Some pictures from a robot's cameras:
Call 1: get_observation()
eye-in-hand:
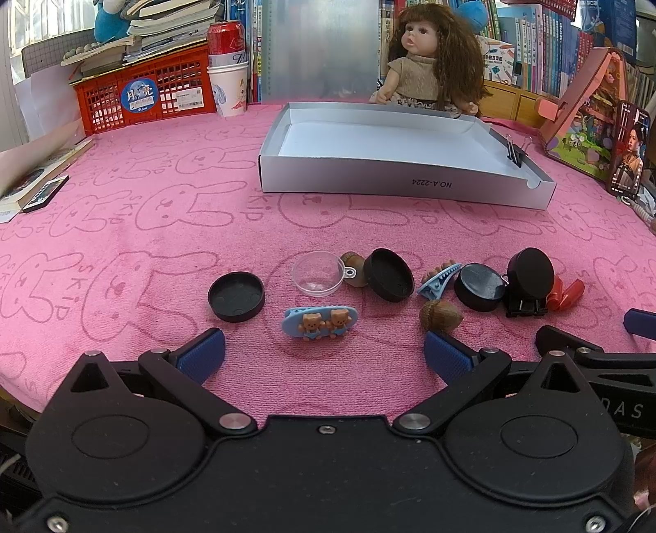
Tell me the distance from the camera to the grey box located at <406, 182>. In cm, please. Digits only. 25.8
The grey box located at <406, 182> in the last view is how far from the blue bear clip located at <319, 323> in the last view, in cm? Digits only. 16.3
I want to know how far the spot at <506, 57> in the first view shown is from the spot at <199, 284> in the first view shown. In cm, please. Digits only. 69.9
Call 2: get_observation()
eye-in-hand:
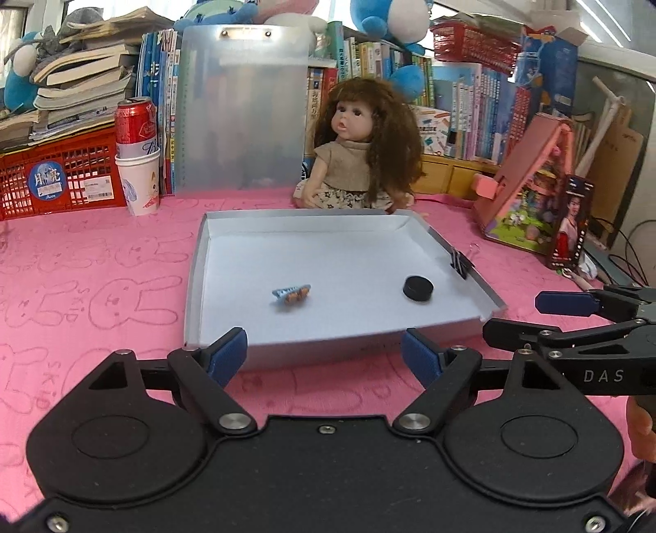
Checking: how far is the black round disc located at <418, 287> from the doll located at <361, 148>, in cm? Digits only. 24.6
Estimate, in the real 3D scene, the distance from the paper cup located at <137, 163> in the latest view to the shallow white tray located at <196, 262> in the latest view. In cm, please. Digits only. 22.6
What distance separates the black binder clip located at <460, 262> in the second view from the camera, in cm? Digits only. 34.6
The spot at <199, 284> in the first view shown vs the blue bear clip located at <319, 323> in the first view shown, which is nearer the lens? blue bear clip located at <319, 323> in the first view shown
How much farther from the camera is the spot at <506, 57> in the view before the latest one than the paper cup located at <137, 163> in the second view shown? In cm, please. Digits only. 8.6
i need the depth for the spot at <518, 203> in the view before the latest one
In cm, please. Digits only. 26.6
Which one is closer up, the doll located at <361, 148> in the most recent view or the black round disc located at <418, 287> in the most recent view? black round disc
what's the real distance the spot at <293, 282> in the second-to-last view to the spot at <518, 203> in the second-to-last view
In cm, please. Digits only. 24.2
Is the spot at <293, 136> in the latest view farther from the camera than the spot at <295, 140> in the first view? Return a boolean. true
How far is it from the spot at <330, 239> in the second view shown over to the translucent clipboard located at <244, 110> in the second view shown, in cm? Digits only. 27.8
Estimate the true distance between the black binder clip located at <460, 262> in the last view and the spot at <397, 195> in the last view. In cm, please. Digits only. 17.6
